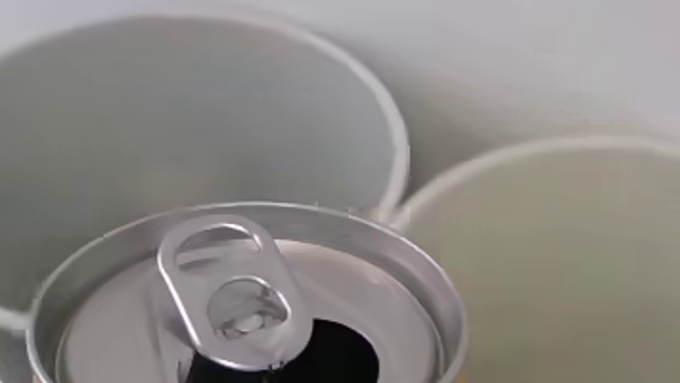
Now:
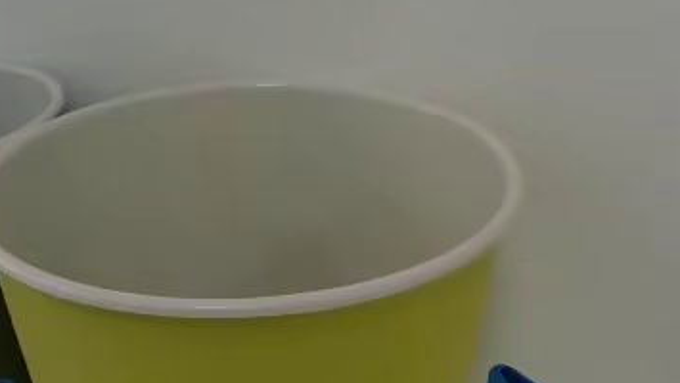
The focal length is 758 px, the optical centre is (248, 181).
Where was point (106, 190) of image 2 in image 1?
[456, 273]
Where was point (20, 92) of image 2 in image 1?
[333, 88]
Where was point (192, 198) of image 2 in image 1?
[540, 266]
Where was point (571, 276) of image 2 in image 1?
out of view
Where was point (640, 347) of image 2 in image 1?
out of view
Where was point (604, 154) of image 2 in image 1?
out of view
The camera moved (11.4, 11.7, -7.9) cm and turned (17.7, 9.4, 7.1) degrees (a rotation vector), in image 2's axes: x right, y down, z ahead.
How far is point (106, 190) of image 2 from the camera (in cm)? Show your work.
Match in image 1: (456, 273)
Lens distortion: small
Corrected for the turn = (456, 273) rotated by (-17.7, -9.4, -7.1) degrees = (363, 499)
Parallax in y = 499 - 190 = 309 px
Pixels from centre = 499 - 181 = 318 px
Depth = (focal length · move down - pixels from centre · move ahead) / parallax = (758 · 11.7 - 318 · (-7.9)) / 309 = (8868.6 - (-2512.2)) / 309 = 11380.8 / 309 = 36.8 cm
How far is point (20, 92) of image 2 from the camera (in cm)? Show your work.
Match in image 1: (333, 88)
Lens distortion: small
Corrected for the turn = (333, 88) rotated by (-17.7, -9.4, -7.1) degrees = (210, 322)
Parallax in y = 322 - 92 = 230 px
Pixels from centre = 322 - 181 = 141 px
Depth = (focal length · move down - pixels from centre · move ahead) / parallax = (758 · 11.7 - 141 · (-7.9)) / 230 = (8868.6 - (-1113.9)) / 230 = 9982.5 / 230 = 43.4 cm
